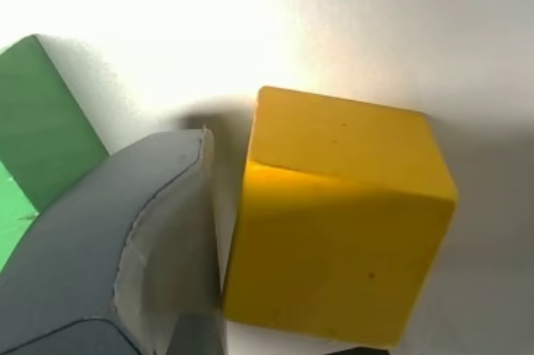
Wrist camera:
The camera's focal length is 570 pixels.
1. Report the depth value at the yellow cube. In cm, please.
10.6
2. Figure out the length of the yellow cube. In cm, please.
5.5
3. Set the gripper width for the yellow cube: how wide is it (cm)?
3.8
